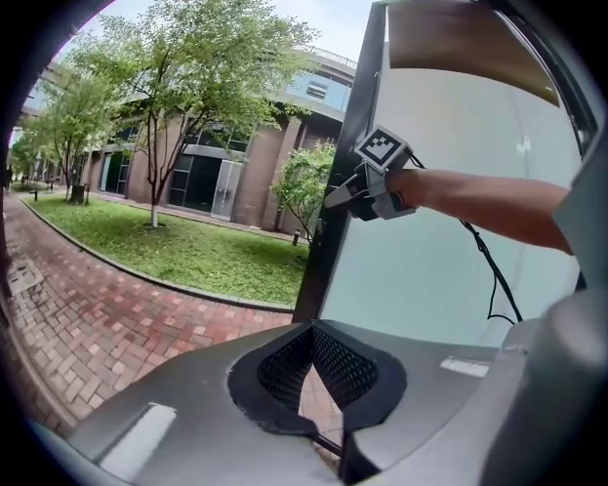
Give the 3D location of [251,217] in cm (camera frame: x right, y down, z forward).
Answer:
(-231.3, -113.4, 621.5)

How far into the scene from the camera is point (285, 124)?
17.600 feet

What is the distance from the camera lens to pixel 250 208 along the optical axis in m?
6.130

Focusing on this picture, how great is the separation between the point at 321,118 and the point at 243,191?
15.281ft

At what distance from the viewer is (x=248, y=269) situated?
228.6 cm

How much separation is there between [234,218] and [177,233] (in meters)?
3.431

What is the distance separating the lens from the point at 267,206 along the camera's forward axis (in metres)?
5.971

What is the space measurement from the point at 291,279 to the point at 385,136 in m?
2.301

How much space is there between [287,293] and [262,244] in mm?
2281

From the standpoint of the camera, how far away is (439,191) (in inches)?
6.35

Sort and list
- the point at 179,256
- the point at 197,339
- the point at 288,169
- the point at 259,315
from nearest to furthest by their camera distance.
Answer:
the point at 197,339, the point at 259,315, the point at 179,256, the point at 288,169

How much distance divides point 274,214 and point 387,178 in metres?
6.137

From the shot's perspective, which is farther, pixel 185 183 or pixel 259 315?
pixel 185 183

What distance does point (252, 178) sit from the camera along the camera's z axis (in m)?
5.833

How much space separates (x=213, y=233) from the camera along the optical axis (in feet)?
11.867

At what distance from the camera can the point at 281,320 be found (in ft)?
4.667

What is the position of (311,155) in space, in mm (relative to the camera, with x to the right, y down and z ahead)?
(163, -1900, 2913)

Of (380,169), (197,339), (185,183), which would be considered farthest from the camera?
(185,183)

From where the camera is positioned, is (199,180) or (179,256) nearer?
(179,256)

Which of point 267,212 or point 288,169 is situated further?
point 267,212

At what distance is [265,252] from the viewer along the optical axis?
10.995 ft

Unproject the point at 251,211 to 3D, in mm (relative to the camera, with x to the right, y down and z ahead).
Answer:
(-2302, -1384, 6161)

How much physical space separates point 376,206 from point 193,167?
7.936 meters
